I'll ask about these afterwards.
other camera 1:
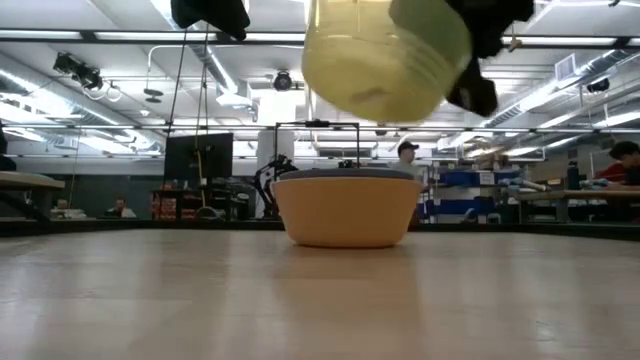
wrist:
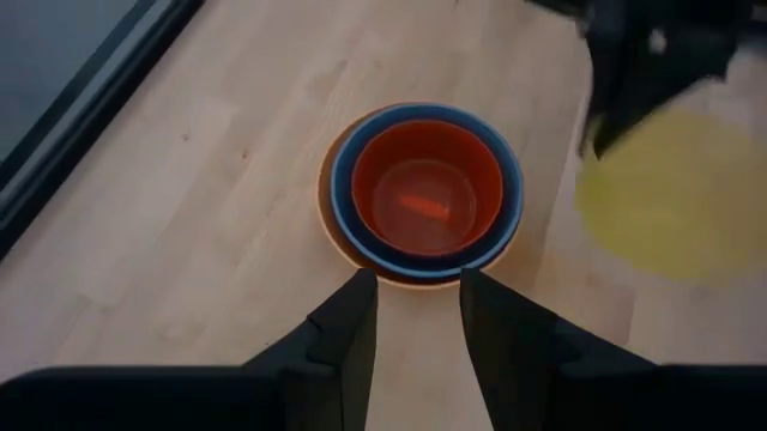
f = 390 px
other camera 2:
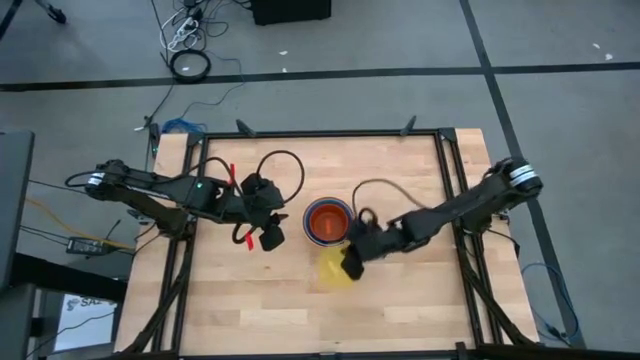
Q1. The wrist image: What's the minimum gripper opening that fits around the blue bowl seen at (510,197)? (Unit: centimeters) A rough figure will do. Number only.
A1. 16

